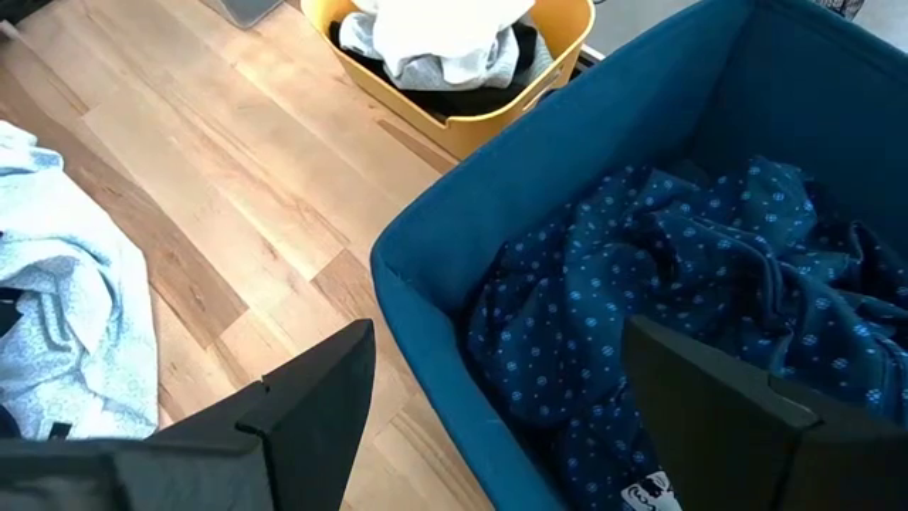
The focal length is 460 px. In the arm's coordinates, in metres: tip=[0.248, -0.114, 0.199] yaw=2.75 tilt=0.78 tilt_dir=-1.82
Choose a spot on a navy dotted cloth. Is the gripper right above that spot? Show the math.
Navy dotted cloth: pixel (681, 284)
Going straight down, the gripper lands at: (520, 402)
Gap right in the image ≈ 0.080 m
Gap up in the image ≈ 0.050 m
Image right, in the arm's axes = (cos(yaw), sin(yaw)) = (cos(2.75), sin(2.75)) = (-0.924, 0.382)
Image up, in the arm's axes = (-sin(yaw), cos(yaw)) = (-0.382, -0.924)
Move = gap right × image right + gap up × image up = 0.080 × (-0.924, 0.382) + 0.050 × (-0.382, -0.924) = (-0.093, -0.016) m
New position = tip + move = (0.248, -0.114) + (-0.093, -0.016) = (0.155, -0.130) m
Distance to move = √((-0.093)² + (-0.016)²) = 0.094 m
Lined up (within 0.02 m)? 0.094 ≥ 0.02, so no
